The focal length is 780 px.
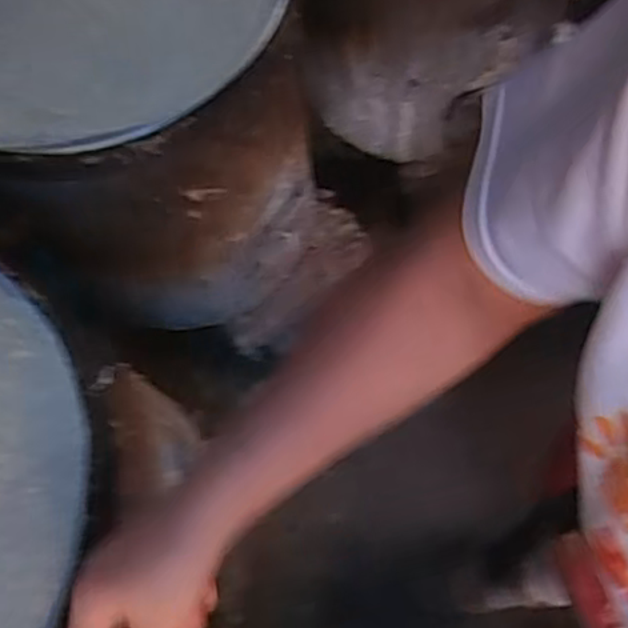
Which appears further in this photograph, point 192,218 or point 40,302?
point 192,218

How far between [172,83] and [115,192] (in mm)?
115

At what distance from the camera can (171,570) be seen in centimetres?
42.9

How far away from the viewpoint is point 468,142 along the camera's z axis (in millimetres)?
1063

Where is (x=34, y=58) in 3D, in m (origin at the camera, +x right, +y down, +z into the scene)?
(-0.226, -0.207, 0.606)

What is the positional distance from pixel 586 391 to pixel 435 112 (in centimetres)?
73.5

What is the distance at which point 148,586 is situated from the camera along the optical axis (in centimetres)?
42.9

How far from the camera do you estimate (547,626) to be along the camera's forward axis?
1.21m

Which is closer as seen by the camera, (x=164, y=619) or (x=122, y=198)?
(x=164, y=619)

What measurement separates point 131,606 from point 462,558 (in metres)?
0.91

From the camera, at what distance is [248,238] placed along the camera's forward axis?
866 mm

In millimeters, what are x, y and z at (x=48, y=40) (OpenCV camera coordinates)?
(-217, -224, 613)

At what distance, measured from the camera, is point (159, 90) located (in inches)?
23.76

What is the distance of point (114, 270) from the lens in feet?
2.81

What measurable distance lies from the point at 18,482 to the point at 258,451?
16.7cm

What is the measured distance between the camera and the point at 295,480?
435mm

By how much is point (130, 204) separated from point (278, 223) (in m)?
0.23

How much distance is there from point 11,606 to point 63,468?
81mm

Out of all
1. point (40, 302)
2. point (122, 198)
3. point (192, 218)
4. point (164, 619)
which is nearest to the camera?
point (164, 619)

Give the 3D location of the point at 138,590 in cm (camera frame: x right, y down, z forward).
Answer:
(-9.3, 14.4, 42.8)

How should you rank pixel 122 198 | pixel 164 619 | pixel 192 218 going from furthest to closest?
pixel 192 218 → pixel 122 198 → pixel 164 619

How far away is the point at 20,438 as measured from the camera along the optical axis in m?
0.50
